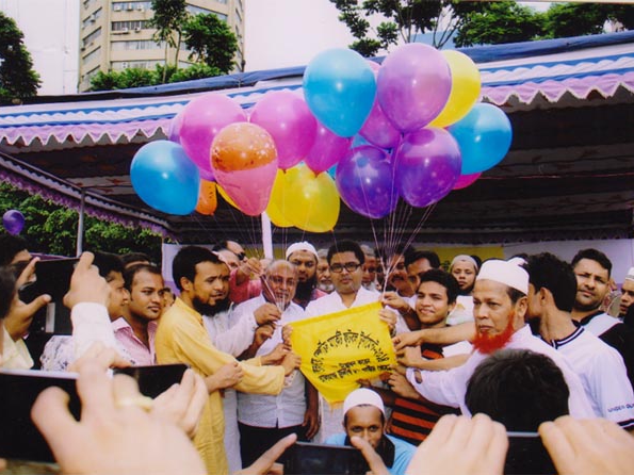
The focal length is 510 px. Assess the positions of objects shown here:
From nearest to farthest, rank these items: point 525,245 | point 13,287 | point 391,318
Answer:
point 13,287 → point 391,318 → point 525,245

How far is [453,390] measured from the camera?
7.13 feet

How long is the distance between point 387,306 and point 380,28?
612cm

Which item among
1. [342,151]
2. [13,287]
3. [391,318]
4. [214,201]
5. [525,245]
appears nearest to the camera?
[13,287]

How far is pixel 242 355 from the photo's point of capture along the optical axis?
2872 millimetres

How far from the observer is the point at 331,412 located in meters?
2.85

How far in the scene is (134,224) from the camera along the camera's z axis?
7.52 meters

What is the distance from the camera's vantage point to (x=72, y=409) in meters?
0.56

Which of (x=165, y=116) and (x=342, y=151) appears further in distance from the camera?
(x=165, y=116)

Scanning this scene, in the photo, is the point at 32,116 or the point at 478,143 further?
the point at 32,116

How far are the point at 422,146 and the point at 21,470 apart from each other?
234cm

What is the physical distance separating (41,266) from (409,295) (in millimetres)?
2930

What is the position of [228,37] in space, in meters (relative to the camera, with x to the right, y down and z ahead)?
(-1.01, -2.28, 5.80)

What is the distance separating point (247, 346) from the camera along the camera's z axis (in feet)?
9.15

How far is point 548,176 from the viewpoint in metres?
4.91

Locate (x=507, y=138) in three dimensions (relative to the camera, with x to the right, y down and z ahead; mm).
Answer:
(1075, -556, 2841)

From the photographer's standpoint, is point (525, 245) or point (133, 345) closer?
point (133, 345)

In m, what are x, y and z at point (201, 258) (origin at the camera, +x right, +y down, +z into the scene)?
(-0.61, 0.11, 2.71)

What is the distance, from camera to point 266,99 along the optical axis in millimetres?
2762

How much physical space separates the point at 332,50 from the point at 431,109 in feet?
1.89

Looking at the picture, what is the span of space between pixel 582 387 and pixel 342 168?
1664 mm

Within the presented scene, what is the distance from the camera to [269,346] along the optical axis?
2.99 metres

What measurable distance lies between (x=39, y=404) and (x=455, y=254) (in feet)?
22.9
